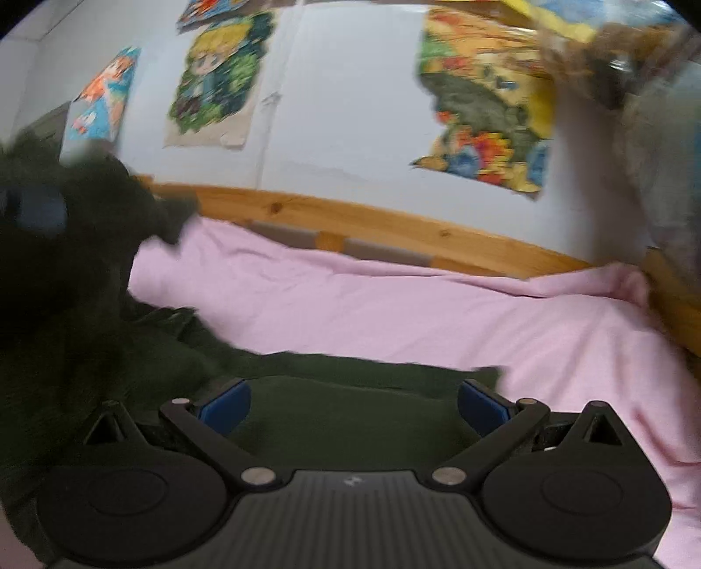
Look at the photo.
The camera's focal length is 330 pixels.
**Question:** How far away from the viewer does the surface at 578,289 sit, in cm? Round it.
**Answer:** approximately 41cm

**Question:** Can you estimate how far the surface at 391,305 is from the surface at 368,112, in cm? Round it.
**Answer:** approximately 38cm

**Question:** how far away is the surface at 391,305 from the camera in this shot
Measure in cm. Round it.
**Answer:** approximately 43cm

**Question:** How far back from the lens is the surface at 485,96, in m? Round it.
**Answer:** approximately 0.47m

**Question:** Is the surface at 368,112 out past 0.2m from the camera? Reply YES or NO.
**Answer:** YES

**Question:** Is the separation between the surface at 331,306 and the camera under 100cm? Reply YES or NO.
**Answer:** YES

